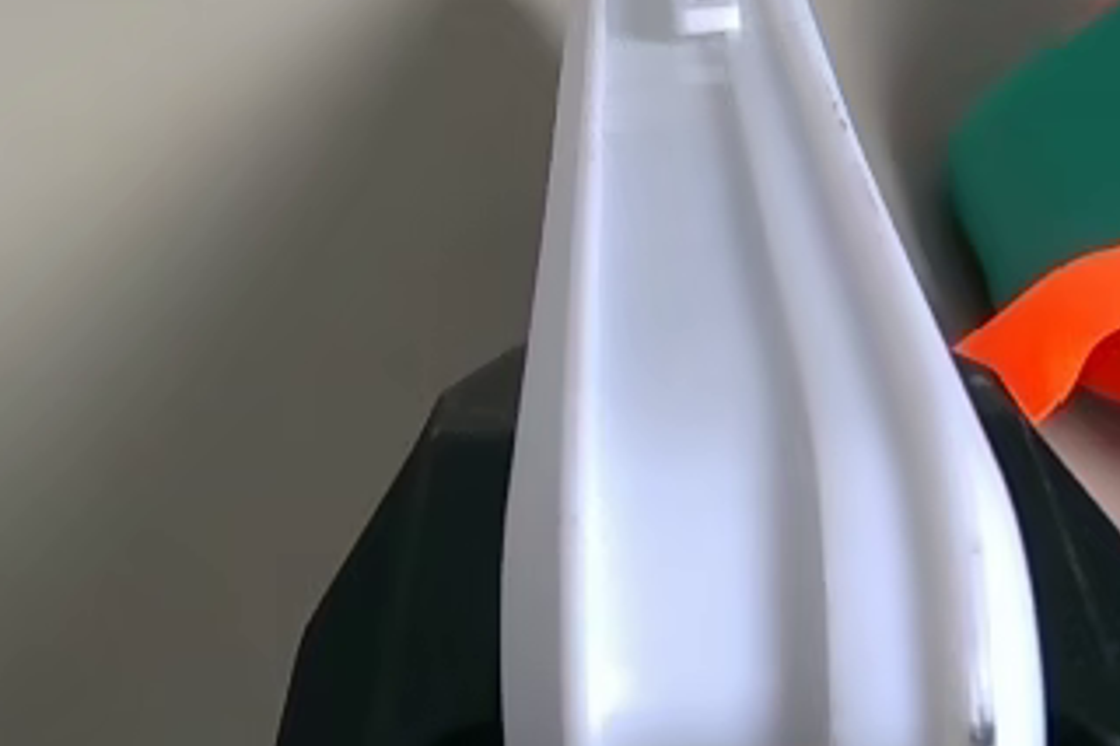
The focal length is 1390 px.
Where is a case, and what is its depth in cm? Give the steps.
Pixel: (736, 432)
Edge pixels: (521, 407), (962, 387)
Apparent span = √((962 - 521)² + (407 - 387)²) = 441 px
True span ≈ 2.7 cm
Depth = focal length × true span / apparent span = 1390 × 2.7 / 441 = 8.5 cm
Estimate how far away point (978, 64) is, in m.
0.409
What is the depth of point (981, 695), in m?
0.073
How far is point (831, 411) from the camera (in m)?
0.085
